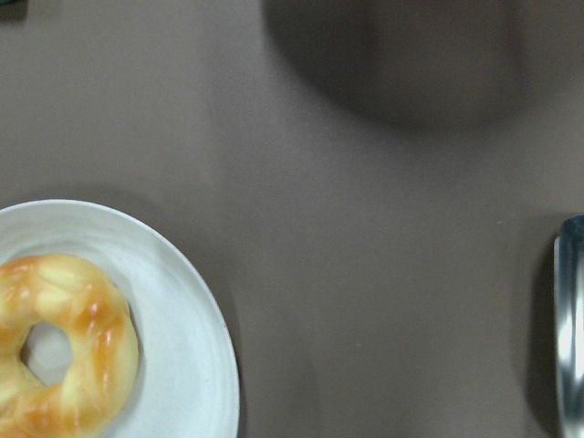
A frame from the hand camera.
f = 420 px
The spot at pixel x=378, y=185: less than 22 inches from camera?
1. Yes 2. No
1.

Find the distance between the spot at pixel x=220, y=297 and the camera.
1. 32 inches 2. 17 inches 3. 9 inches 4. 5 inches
3.

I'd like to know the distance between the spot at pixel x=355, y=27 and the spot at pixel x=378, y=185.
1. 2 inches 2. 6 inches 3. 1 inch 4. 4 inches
4.

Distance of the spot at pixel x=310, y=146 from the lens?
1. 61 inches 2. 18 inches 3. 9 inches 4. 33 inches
3.

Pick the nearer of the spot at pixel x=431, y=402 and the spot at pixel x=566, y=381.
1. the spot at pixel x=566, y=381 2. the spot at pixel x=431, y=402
1.

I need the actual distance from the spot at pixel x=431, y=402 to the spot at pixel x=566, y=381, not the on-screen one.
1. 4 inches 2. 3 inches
2.

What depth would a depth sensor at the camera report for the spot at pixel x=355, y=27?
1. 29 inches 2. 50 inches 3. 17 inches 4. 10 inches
4.

